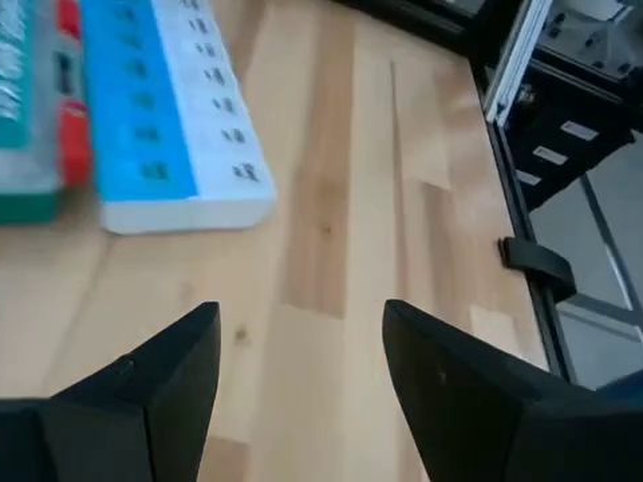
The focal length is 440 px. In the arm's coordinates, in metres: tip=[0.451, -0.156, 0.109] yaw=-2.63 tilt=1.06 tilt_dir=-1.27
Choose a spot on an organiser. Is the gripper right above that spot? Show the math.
Organiser: at (176, 121)
Going straight down, the gripper lands at: (207, 433)
Error right in the picture ≈ -0.041 m
Error up in the picture ≈ 0.152 m
Picture right, in the arm's axes = (cos(yaw), sin(yaw)) = (cos(-2.63), sin(-2.63)) = (-0.872, -0.490)
Picture up, in the arm's axes = (-sin(yaw), cos(yaw)) = (0.490, -0.872)
Move = error right × picture right + error up × picture up = -0.041 × (-0.872, -0.490) + 0.152 × (0.490, -0.872) = (0.110, -0.112) m
Goal = tip + move = (0.451, -0.156) + (0.110, -0.112) = (0.561, -0.268) m
Length of the move = √(0.110² + (-0.112)²) = 0.157 m
Lined up (within 0.02 m)? 0.157 ≥ 0.02, so no
